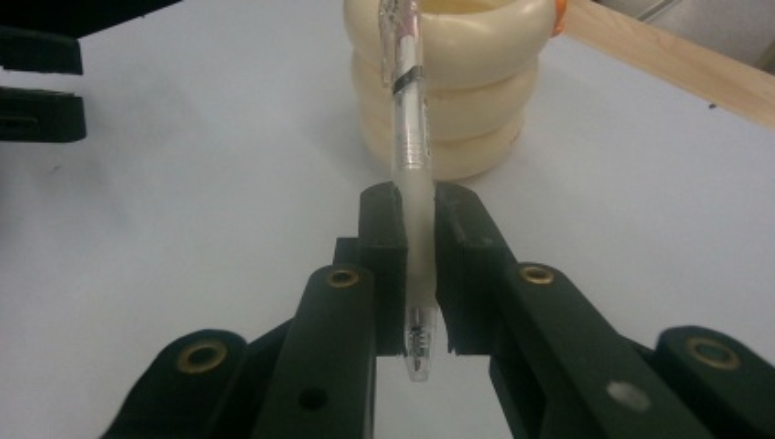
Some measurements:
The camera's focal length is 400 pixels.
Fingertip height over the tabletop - 9.2 cm.
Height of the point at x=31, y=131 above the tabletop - 6.0 cm.
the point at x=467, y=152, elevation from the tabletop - 2.9 cm.
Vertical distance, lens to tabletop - 18.8 cm.
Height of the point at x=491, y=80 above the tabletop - 7.5 cm.
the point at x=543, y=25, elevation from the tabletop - 8.8 cm.
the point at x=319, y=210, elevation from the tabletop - 0.0 cm.
